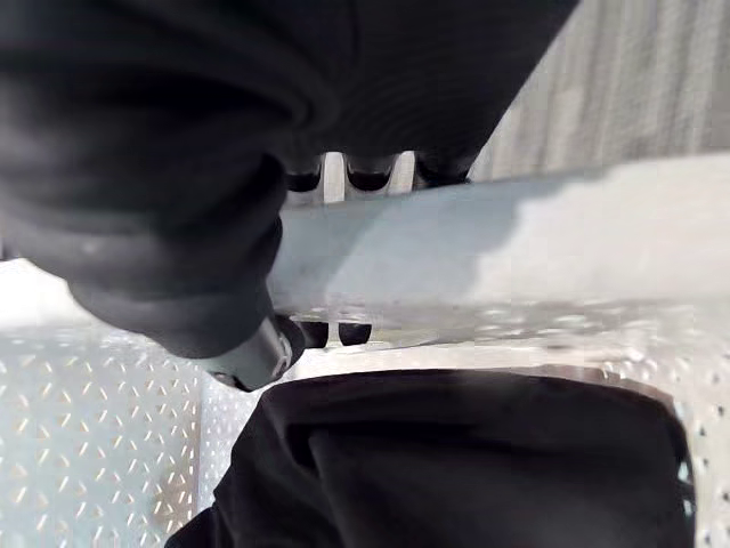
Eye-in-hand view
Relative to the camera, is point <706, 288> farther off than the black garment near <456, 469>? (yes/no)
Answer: no
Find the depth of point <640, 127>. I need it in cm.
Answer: approximately 51.7 centimetres
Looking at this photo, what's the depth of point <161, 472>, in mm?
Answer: approximately 270 millimetres
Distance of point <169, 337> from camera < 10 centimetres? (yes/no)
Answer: yes
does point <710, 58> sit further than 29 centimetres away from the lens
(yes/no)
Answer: yes
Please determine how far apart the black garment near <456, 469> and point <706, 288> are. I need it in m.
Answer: approximately 0.092 metres
